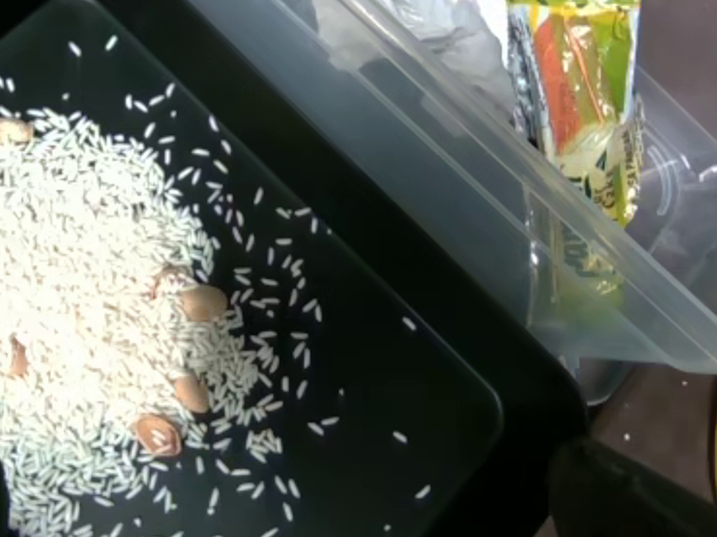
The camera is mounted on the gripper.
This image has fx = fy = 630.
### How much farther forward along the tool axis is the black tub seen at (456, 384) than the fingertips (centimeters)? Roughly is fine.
About 13 cm, forward only.

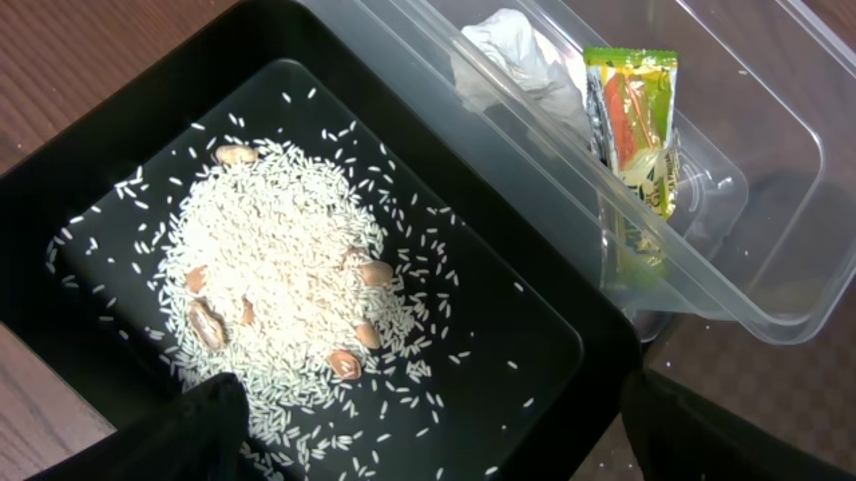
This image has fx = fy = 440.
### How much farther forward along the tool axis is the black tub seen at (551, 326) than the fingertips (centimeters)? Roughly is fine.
About 13 cm, forward only.

